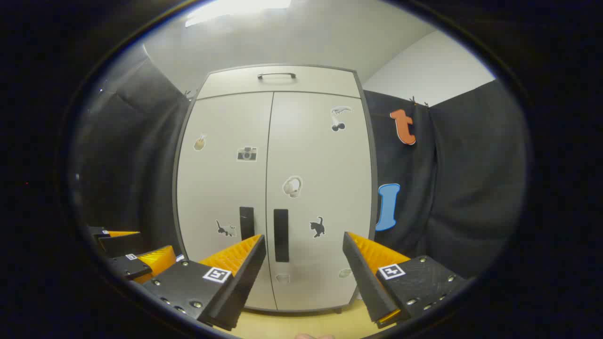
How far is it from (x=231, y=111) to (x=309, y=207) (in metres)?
0.352

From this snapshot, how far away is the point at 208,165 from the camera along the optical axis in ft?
1.064

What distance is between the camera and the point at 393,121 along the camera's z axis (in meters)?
0.799

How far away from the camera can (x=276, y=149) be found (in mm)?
351

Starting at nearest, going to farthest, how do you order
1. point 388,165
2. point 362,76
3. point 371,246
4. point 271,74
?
point 371,246
point 271,74
point 388,165
point 362,76

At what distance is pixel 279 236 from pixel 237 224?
0.351 ft

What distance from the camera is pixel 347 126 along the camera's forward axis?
377 millimetres

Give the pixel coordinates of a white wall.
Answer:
(424, 70)

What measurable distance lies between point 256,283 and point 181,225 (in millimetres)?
282

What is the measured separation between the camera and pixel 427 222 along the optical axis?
0.784 meters

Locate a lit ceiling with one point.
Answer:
[282, 33]

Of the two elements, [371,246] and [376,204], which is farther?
[376,204]

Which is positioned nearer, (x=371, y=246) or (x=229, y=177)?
(x=371, y=246)

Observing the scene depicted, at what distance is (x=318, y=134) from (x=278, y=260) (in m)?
0.360

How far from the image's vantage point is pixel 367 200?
0.355 metres

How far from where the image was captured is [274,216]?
12.85 inches

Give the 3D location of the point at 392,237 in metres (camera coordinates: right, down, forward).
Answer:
(0.591, 0.476, 0.783)

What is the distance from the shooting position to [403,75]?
110.9 centimetres

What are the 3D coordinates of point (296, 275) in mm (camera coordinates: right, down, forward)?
(-18, 312, 321)
